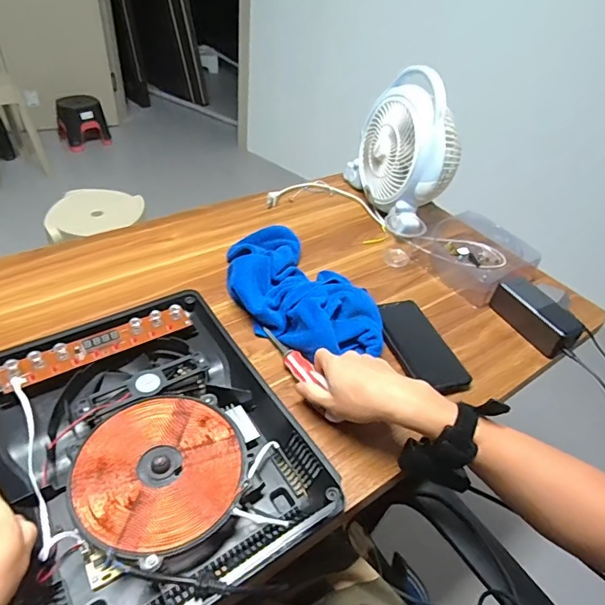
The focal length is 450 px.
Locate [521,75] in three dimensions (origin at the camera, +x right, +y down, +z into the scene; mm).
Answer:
(468, -485, 972)

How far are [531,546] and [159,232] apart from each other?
0.722 m

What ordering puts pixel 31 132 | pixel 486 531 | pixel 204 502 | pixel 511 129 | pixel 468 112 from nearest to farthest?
pixel 204 502 < pixel 486 531 < pixel 511 129 < pixel 468 112 < pixel 31 132

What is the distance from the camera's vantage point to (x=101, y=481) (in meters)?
0.410

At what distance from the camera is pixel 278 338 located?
621mm

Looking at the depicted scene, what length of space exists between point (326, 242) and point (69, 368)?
1.529 ft

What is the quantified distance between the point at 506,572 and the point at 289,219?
2.110ft

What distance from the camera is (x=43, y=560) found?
0.384m

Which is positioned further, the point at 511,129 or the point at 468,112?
the point at 468,112

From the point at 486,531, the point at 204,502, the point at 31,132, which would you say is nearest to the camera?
the point at 204,502

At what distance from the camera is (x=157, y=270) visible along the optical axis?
0.733m

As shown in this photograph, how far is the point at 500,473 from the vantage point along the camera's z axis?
1.388 ft

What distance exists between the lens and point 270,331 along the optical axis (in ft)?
2.064

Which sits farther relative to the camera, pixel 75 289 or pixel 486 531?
pixel 75 289

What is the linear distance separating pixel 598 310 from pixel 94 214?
1.268 m

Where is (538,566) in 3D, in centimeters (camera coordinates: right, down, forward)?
(27.1, 30.3, 52.2)

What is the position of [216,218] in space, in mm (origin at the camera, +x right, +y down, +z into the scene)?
(-162, -158, 852)

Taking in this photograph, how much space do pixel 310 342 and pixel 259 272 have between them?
0.462 ft

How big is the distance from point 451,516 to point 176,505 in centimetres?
32.8

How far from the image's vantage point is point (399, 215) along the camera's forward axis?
845 millimetres

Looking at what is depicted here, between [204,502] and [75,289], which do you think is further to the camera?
[75,289]

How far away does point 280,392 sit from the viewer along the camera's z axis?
1.853 ft

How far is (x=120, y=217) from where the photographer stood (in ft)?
4.350
